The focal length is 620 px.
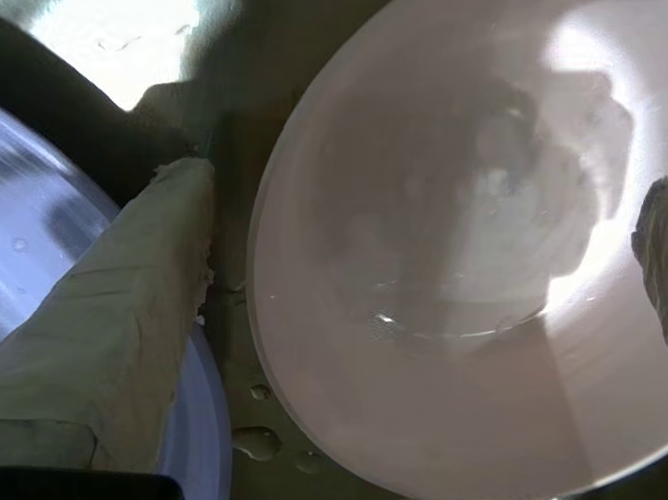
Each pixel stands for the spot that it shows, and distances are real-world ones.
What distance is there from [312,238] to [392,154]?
2.9cm

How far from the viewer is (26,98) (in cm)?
13.9

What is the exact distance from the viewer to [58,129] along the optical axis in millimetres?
142

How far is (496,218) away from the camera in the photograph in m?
0.16

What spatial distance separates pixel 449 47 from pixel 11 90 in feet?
0.33

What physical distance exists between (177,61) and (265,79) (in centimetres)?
2.0

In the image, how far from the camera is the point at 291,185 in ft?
0.48

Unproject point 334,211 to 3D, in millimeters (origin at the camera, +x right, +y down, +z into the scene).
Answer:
(0, -10, 153)

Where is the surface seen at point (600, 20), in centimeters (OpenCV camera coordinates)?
(6.2, -5.4, 13.8)

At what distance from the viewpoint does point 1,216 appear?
0.14 m

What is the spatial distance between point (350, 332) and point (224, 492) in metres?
0.06

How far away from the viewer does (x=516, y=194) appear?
0.16 metres

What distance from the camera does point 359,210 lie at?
0.15 metres

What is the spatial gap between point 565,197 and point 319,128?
0.07m

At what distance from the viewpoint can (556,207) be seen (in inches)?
6.20

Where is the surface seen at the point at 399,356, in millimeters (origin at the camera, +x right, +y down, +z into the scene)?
(18, 28, 163)

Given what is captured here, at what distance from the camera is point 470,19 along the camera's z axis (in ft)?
0.46

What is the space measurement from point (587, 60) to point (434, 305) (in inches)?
2.86
